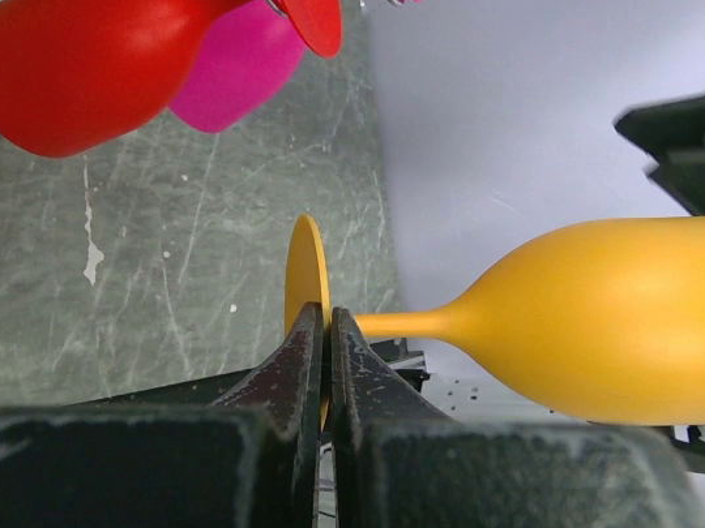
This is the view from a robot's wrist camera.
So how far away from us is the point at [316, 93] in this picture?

About 823 millimeters from the camera.

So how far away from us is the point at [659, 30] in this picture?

About 773 millimeters from the camera.

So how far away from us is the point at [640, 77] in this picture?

About 787 millimeters from the camera.

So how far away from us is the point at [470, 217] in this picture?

About 929 millimeters from the camera.

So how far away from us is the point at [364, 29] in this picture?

About 1012 millimeters from the camera.

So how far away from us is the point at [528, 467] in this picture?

About 37 millimeters from the camera.

